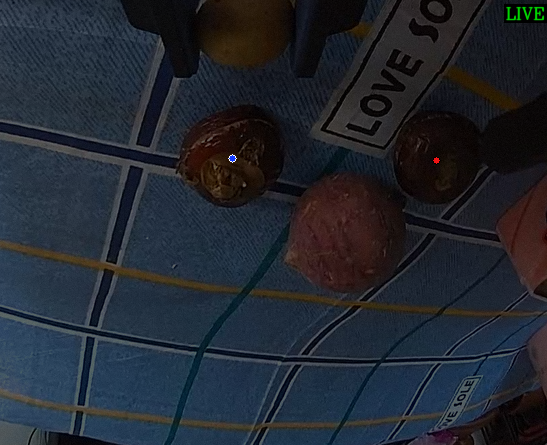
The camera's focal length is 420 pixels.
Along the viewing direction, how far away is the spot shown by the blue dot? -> About 14.2 centimetres.
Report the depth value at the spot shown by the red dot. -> About 15.2 centimetres.
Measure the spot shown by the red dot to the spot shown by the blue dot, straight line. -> About 7.7 centimetres.
